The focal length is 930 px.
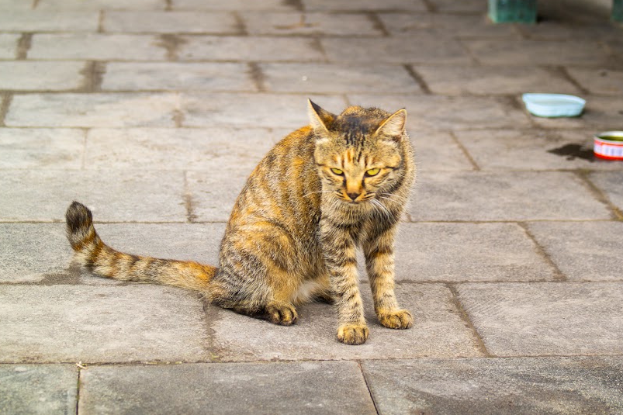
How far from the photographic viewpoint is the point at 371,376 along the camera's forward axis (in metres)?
3.72

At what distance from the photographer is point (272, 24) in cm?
902

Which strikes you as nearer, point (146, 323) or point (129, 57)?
point (146, 323)

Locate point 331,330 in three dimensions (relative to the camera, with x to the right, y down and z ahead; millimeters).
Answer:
(90, 544, 4139)

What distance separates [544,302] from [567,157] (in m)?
2.13

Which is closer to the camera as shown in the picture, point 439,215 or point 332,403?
point 332,403

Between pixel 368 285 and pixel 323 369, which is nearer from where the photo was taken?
pixel 323 369

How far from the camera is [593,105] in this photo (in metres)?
7.18

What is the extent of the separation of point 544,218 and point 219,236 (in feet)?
6.16

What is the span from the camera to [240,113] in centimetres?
685

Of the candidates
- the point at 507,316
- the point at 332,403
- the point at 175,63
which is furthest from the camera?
the point at 175,63

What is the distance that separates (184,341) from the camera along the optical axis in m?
3.94

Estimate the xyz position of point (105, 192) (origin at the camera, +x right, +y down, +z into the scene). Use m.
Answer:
(-1.21, -0.09, 5.51)

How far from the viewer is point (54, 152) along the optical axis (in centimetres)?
603

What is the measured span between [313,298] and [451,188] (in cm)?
168

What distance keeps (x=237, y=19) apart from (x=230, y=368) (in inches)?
236

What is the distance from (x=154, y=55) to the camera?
8.00 meters

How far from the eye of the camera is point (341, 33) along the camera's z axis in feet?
29.0

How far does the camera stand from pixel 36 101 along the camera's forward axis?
6.85m

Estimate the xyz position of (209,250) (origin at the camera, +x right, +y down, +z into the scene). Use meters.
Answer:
(-0.53, 0.23, 4.84)

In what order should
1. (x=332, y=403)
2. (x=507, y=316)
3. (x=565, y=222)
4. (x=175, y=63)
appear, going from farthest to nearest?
(x=175, y=63), (x=565, y=222), (x=507, y=316), (x=332, y=403)

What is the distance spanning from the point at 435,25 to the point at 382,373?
6015 millimetres

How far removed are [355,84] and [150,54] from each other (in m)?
1.85
